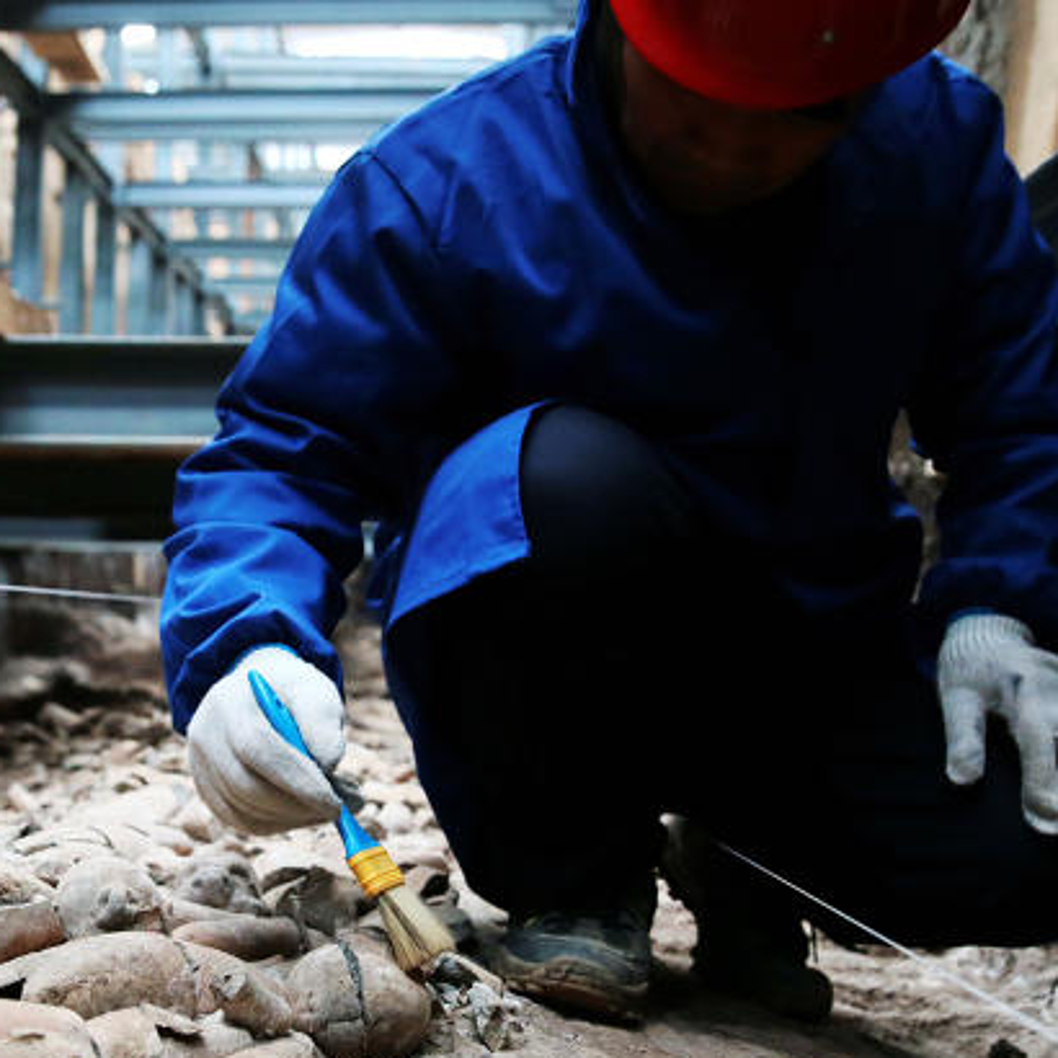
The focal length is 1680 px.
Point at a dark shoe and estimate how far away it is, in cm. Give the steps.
Location: (744, 930)
Endpoints: (667, 832), (816, 1023)
Size in the image = sqrt((816 - 667)**2 + (1023 - 832)**2) = 242 px
True size ~ 22.3 cm
Distance = focal length * true size / size in the image = 1680 * 22.3 / 242 = 154.8 cm
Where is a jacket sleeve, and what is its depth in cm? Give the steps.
Location: (1007, 421)
Endpoints: (981, 86), (1048, 648)
Size in the image = sqrt((1048 - 981)**2 + (648 - 86)**2) = 566 px
True size ~ 46.9 cm
Distance = focal length * true size / size in the image = 1680 * 46.9 / 566 = 139.2 cm
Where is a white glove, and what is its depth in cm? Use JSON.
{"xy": [1036, 726], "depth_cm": 131.8}
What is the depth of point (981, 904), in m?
1.382
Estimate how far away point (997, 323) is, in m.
1.395
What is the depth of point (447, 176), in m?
1.311
